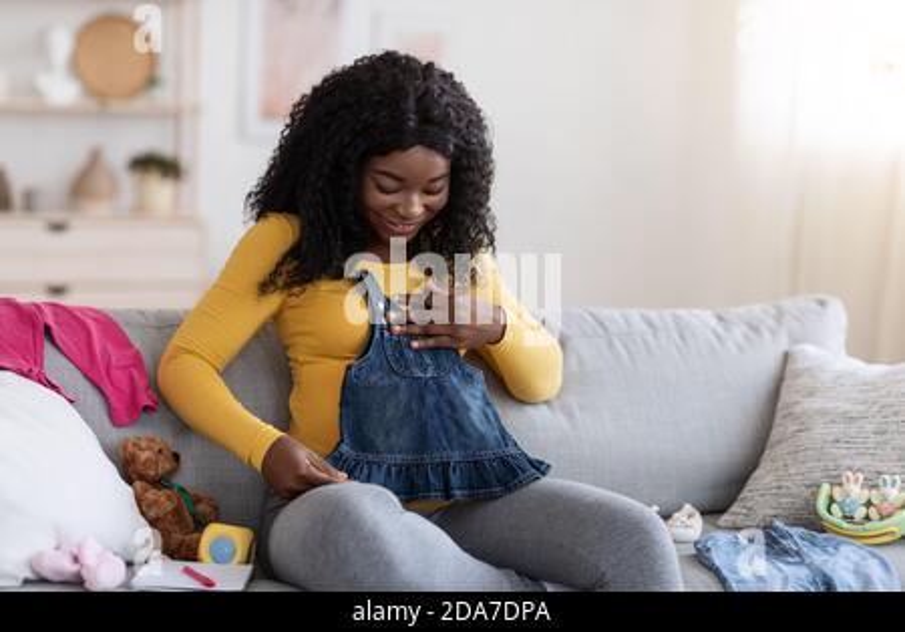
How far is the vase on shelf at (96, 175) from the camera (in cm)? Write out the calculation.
Endpoints: (94, 146), (94, 213)
Physical size ≈ 23.3 cm
Size in the image = 213 - 146 = 67 px
Focal length ≈ 1310 px
Depth = focal length * physical size / size in the image = 1310 * 23.3 / 67 = 455.6 cm
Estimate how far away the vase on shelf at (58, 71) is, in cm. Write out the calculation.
Endpoints: (52, 25), (64, 106)
Physical size ≈ 28.0 cm
Size in the image = sqrt((64 - 52)^2 + (106 - 25)^2) = 82 px
Depth = focal length * physical size / size in the image = 1310 * 28.0 / 82 = 447.3 cm
